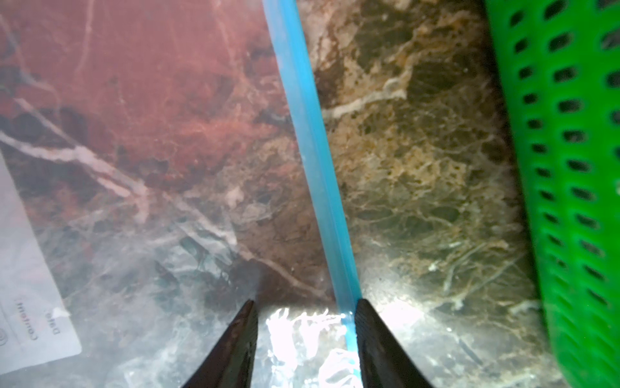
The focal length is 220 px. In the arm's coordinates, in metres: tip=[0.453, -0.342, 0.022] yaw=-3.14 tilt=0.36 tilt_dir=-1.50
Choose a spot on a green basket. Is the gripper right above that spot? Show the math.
Green basket: at (556, 41)
Going straight down, the gripper lands at: (304, 307)
Gap right in the picture ≈ 0.068 m
Gap up in the picture ≈ 0.090 m
Picture right, in the arm's axes = (cos(yaw), sin(yaw)) = (cos(-3.14), sin(-3.14)) = (-1.000, -0.002)
Picture up, in the arm's axes = (-sin(yaw), cos(yaw)) = (0.002, -1.000)
Move = gap right * picture right + gap up * picture up = 0.068 * (-1.000, -0.002) + 0.090 * (0.002, -1.000) = (-0.068, -0.090) m
Target = tip + move = (0.453, -0.342) + (-0.068, -0.090) = (0.385, -0.432) m
Length of the move = sqrt((-0.068)^2 + (-0.090)^2) = 0.113 m
Lined up (within 0.02 m)? 0.113 >= 0.02, so no
